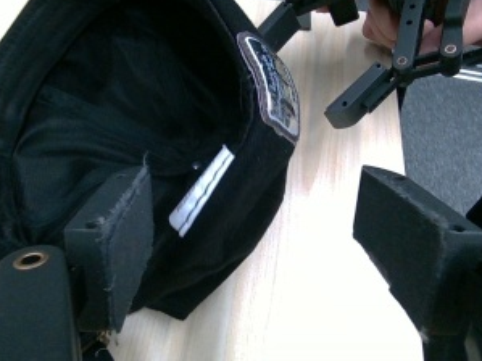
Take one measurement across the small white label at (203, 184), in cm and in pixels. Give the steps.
True size: about 3.4 cm
Edges: (175, 229), (226, 149)
Size in pixels = sqrt((226 - 175)^2 + (229 - 149)^2) = 95 px
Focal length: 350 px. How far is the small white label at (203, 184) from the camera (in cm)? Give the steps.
Depth = focal length * true size / size in pixels = 350 * 3.4 / 95 = 12.5 cm
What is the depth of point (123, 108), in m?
0.24
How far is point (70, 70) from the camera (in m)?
0.23
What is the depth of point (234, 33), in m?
0.14
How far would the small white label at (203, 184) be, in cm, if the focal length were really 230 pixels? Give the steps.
Depth = focal length * true size / size in pixels = 230 * 3.4 / 95 = 8.2 cm
